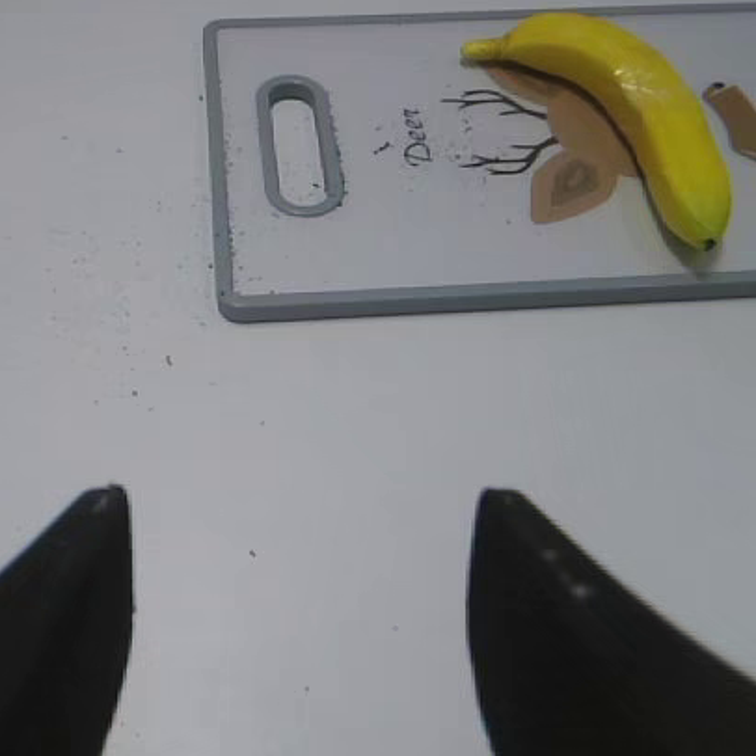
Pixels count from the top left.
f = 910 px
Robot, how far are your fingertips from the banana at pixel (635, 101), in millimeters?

about 411 mm

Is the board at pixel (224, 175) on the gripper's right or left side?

left

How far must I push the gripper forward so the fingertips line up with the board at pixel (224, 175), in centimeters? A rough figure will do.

about 37 cm

